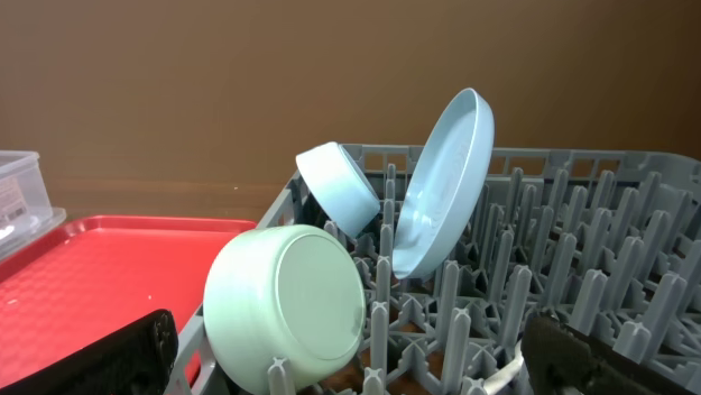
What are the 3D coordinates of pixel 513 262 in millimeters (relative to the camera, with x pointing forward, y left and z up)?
(413, -185, -73)

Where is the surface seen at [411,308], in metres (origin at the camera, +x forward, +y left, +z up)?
(0.341, -0.057, -0.104)

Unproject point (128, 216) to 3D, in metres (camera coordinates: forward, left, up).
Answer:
(0.554, 0.340, -0.028)

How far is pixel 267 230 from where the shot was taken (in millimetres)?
249

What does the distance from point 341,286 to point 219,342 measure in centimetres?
8.6

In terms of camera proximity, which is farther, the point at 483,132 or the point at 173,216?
the point at 173,216

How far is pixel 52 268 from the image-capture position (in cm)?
43.1

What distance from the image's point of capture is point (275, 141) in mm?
628

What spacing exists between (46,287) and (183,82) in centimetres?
35.9

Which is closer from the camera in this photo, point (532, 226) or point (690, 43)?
point (532, 226)

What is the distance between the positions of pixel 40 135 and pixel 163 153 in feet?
0.788

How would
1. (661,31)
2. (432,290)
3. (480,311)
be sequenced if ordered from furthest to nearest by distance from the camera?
(661,31), (432,290), (480,311)

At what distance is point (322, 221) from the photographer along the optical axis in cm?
42.9

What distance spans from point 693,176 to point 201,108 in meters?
0.705

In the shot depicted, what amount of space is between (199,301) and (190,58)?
0.405m

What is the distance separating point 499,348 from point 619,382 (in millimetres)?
267

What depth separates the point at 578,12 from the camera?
49.7 cm

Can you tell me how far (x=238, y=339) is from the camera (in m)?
0.212

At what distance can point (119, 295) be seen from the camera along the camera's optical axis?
0.384m

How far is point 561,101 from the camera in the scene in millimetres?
549

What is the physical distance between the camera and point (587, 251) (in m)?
0.375

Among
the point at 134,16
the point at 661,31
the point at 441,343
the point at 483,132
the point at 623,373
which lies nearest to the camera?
the point at 623,373

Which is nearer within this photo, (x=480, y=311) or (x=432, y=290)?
(x=480, y=311)
